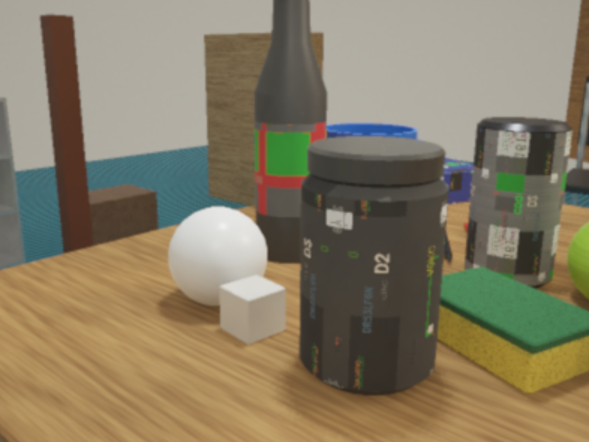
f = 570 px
shallower of the block at pixel 252,309 and the bottle at pixel 287,116 ... The block.
shallower of the can at pixel 517,197 and the surface at 122,352 ... The surface at 122,352.
shallower of the surface at 242,271 and the surface at 579,333 ... The surface at 579,333.
shallower of the surface at 222,328 and the surface at 263,188 ... The surface at 222,328.
